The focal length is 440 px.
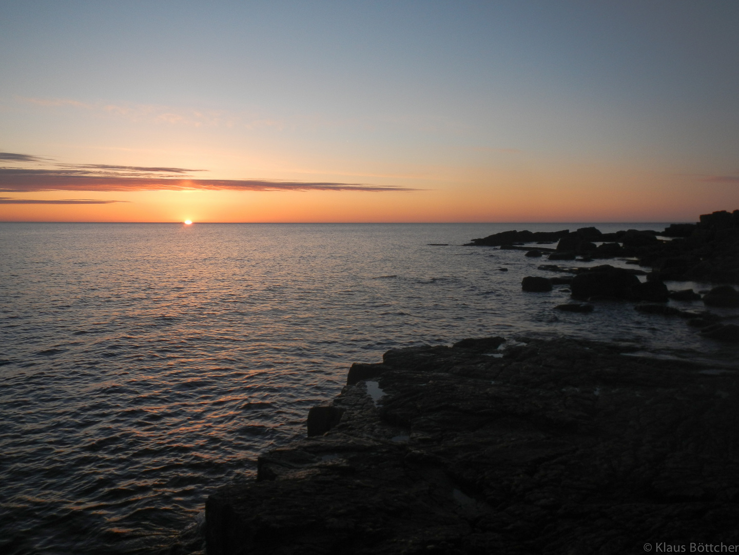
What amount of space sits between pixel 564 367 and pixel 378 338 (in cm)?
1394

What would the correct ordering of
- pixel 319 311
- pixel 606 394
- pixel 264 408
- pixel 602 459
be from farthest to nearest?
pixel 319 311
pixel 264 408
pixel 606 394
pixel 602 459

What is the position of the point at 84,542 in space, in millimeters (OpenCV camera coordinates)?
(-7332, 6830, 11242)

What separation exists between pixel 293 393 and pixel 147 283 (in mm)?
46827

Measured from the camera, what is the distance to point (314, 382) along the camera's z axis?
22859 millimetres

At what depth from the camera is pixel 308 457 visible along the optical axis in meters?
12.1

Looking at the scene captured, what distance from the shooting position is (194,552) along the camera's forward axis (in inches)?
414

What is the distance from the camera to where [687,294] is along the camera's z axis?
42.9 metres

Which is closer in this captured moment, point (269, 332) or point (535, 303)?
point (269, 332)

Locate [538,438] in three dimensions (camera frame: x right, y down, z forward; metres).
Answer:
(4.96, 4.73, 12.84)

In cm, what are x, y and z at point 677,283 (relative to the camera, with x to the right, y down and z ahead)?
(3920, 75, 5550)

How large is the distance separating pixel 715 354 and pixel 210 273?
68.5 meters

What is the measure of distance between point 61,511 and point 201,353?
15.8 metres

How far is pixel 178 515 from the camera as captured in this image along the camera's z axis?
12.4 metres

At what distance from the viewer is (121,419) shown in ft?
60.4

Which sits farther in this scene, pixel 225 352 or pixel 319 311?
pixel 319 311

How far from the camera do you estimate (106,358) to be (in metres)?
26.2

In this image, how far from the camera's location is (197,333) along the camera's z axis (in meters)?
33.2

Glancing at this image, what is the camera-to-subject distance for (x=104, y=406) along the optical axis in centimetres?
1956

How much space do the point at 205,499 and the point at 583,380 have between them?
14892mm

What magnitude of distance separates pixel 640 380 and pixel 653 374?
3.43 feet

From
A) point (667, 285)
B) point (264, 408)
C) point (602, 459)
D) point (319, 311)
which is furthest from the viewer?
point (667, 285)

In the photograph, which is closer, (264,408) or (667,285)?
(264,408)
